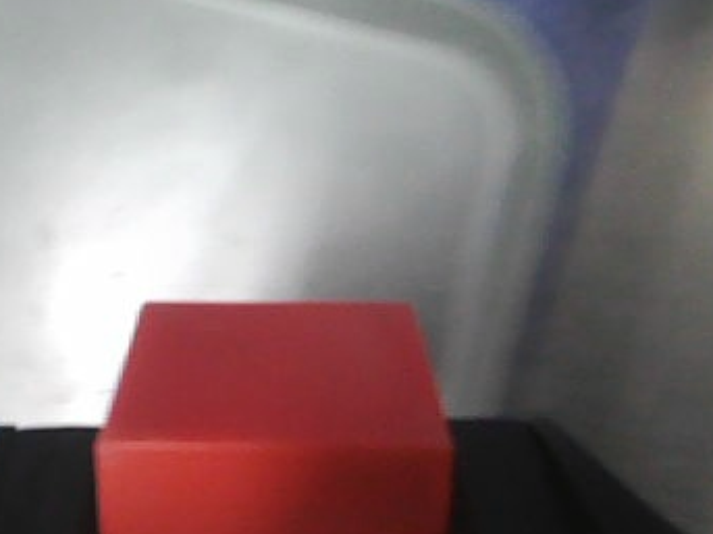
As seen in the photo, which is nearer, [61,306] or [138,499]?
[138,499]

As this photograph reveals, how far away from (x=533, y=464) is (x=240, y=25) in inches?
6.64

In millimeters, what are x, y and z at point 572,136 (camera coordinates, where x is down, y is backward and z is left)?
(-32, -255, -52)

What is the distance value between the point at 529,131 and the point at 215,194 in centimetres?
7.8

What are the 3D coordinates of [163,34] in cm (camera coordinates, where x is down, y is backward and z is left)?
(-5.8, -25.1, 4.8)

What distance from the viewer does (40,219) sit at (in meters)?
0.256

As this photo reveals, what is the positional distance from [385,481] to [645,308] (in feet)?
0.542

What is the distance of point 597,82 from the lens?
25.5 centimetres

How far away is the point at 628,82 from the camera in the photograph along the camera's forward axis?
10.02 inches

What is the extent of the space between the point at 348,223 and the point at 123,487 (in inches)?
6.20

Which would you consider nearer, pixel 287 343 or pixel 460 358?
pixel 287 343

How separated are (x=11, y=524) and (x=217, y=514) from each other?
0.065 ft

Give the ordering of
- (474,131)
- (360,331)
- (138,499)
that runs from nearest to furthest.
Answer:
(138,499) < (360,331) < (474,131)

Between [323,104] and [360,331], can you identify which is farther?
[323,104]

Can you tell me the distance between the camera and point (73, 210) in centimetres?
25.6

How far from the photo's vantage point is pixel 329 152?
9.98 inches

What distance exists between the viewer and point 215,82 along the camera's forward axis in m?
0.253

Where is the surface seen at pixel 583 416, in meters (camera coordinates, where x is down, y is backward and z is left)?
(0.035, -0.253, -0.053)

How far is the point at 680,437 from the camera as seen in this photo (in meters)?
0.254

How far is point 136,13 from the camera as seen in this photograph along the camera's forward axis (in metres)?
0.250

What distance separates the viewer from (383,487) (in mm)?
103

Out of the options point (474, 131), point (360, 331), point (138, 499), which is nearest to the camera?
point (138, 499)

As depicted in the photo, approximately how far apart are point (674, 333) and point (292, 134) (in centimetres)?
10.3
